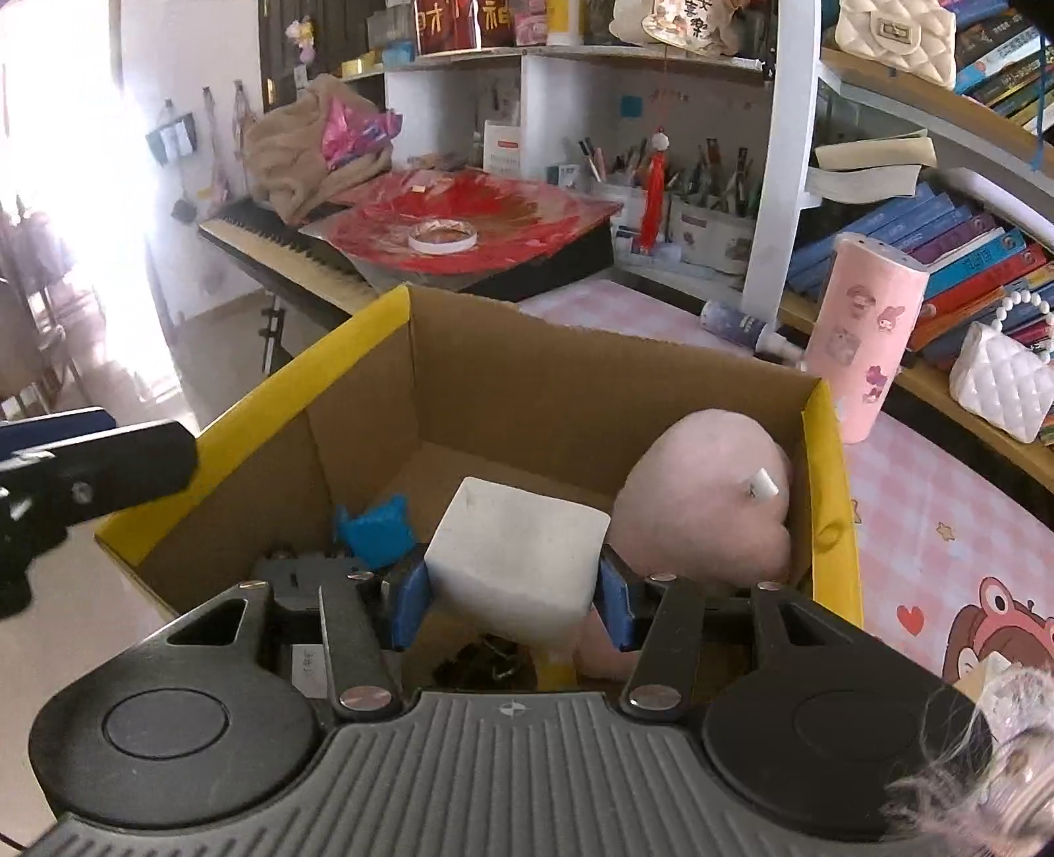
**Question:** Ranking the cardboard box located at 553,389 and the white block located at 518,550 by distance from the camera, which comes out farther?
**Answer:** the cardboard box

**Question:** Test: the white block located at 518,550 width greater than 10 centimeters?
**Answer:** no

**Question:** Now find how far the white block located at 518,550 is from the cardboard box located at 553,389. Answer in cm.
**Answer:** 15.2 centimeters

